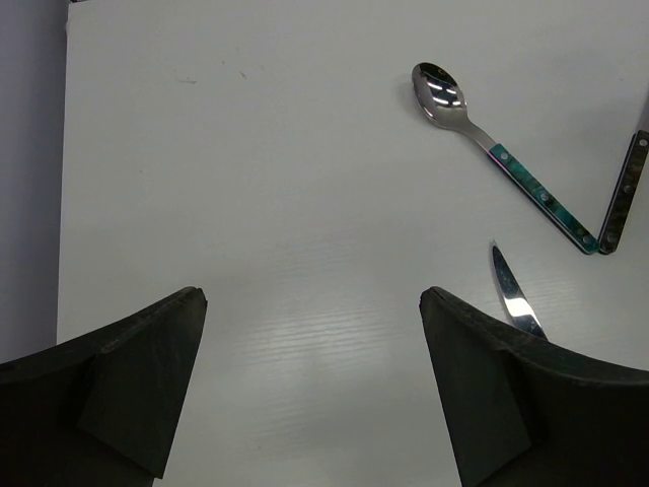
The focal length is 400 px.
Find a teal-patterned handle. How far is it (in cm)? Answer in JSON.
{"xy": [539, 195], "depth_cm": 31.7}
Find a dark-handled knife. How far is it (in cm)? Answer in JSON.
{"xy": [623, 202], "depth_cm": 31.3}
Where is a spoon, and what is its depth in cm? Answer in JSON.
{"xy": [440, 96], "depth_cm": 33.6}
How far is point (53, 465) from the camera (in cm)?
7.1
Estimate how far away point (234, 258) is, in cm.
33.3
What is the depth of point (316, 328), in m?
0.311
